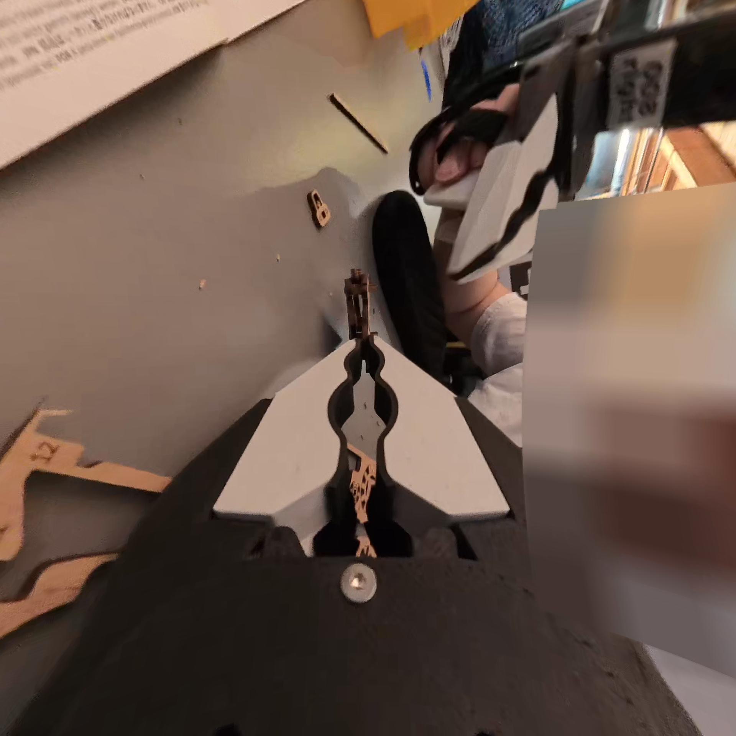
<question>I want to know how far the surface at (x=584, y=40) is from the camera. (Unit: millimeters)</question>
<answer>Roughly 165 mm</answer>
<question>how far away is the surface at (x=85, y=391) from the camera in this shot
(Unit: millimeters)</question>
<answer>Roughly 68 mm</answer>
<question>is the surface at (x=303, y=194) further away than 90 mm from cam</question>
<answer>Yes</answer>
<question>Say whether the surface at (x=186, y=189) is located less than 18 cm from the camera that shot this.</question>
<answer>Yes</answer>
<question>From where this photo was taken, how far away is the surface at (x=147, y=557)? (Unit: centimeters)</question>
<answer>Roughly 5.7 cm</answer>
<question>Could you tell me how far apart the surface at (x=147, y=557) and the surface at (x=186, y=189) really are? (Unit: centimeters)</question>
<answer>Roughly 9.8 cm</answer>
